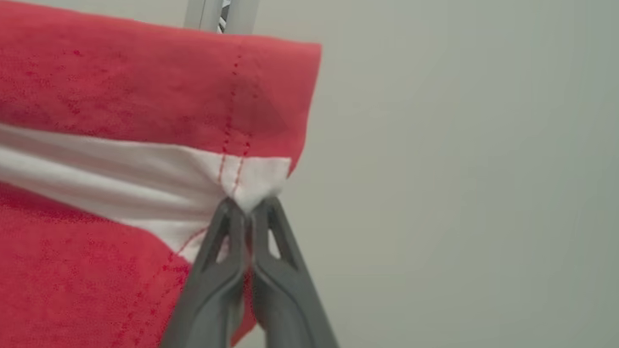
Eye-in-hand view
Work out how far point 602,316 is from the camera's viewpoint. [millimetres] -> Around 476 mm.
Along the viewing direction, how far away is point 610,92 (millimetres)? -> Around 436 mm.
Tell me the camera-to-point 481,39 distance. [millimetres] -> Around 427 mm.
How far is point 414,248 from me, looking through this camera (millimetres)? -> Around 489 mm.
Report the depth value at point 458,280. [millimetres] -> Around 489 mm.
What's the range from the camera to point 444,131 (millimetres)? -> Around 457 mm.
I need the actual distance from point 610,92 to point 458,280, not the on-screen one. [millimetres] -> Around 234 mm.
